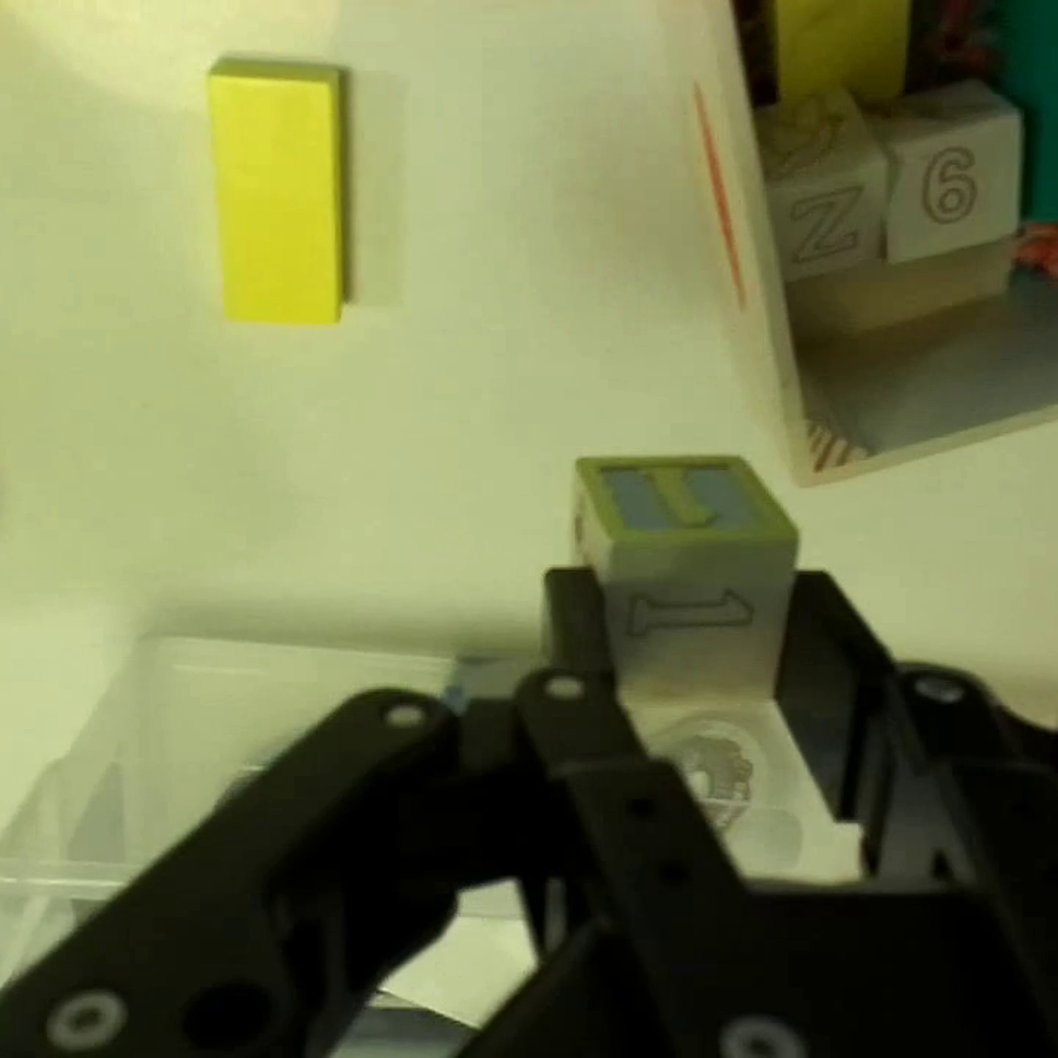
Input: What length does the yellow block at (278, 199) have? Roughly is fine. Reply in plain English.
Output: Around 6 cm, longest side.
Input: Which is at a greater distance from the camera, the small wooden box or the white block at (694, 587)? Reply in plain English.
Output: Farther: the small wooden box
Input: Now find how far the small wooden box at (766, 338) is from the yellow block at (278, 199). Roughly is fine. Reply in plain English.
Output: I'd say 12 cm.
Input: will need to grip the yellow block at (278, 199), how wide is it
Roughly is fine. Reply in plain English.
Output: It measures about 3 cm.
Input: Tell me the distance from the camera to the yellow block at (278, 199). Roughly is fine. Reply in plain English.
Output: The depth is 26 cm.
